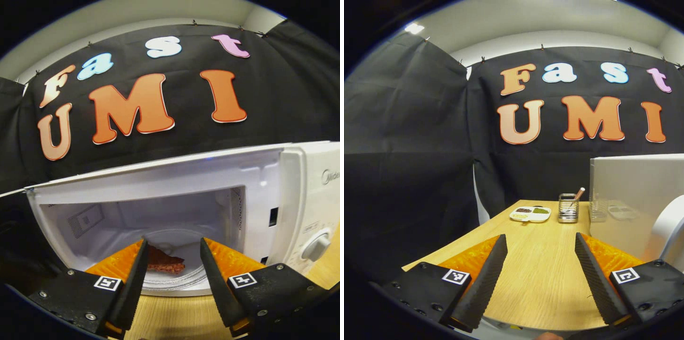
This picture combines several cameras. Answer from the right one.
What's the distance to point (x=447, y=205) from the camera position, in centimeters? 80.7 cm.
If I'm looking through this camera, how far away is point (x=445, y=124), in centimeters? 82.6 cm.
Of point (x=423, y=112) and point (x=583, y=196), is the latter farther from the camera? Yes.
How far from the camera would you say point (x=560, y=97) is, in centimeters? 80.7 cm.
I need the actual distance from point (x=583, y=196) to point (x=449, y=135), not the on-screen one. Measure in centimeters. 91.2 cm.
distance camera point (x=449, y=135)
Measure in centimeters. 84.9 cm.
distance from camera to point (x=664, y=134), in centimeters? 53.4 cm.
